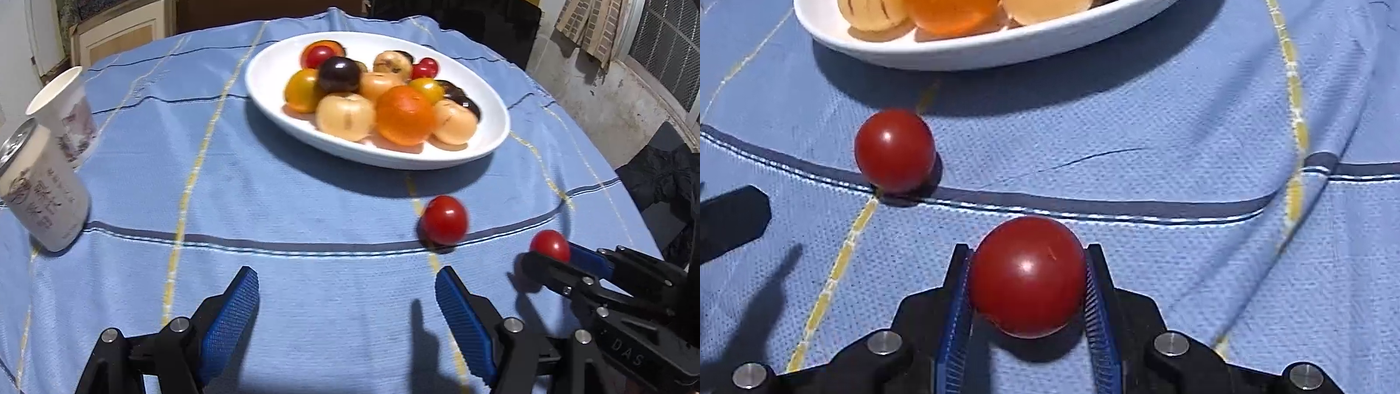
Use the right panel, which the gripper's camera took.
The red tomato at (x=1028, y=277) has a depth from the camera of 10.3 cm.
The width of the red tomato at (x=1028, y=277) is 2.9 cm.
